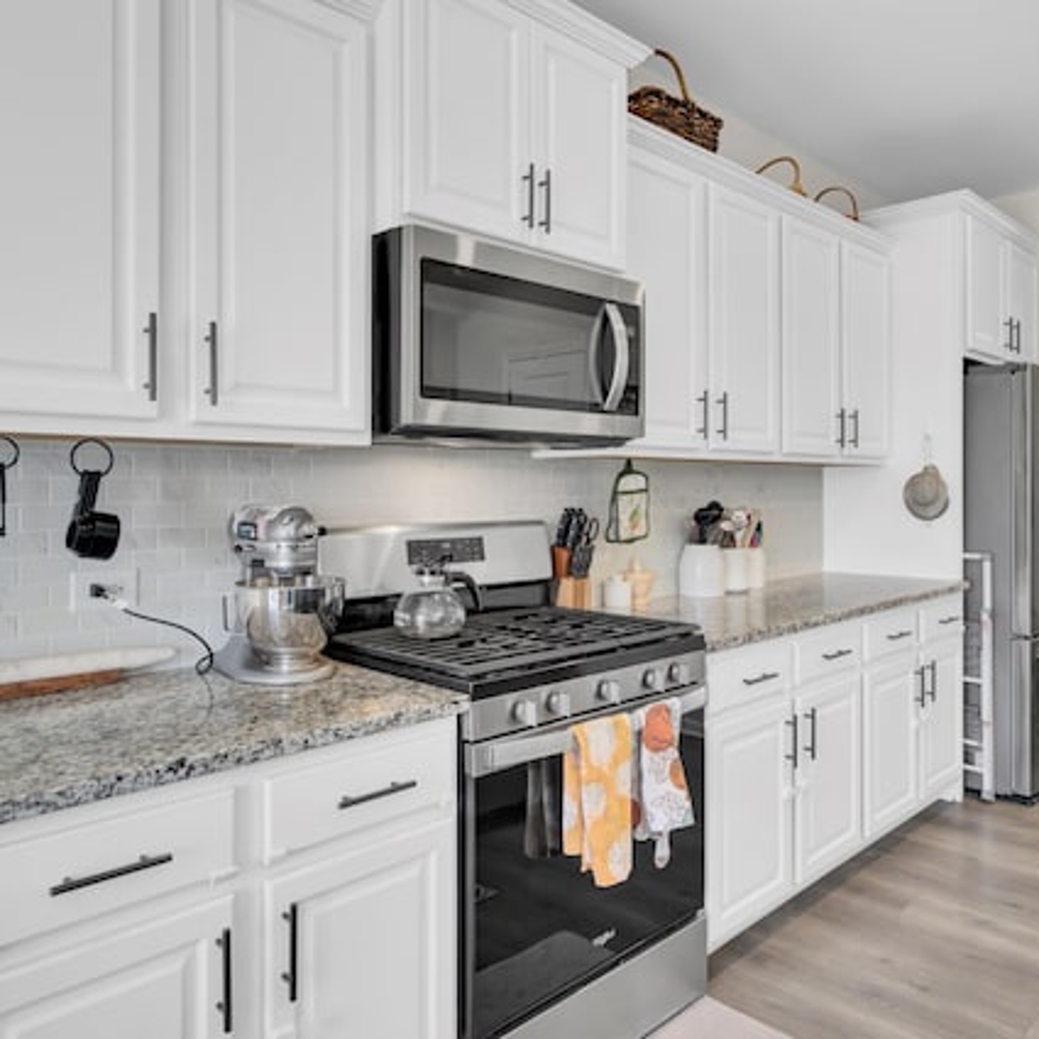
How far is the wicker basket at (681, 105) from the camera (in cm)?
279.1
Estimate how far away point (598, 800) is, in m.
1.92
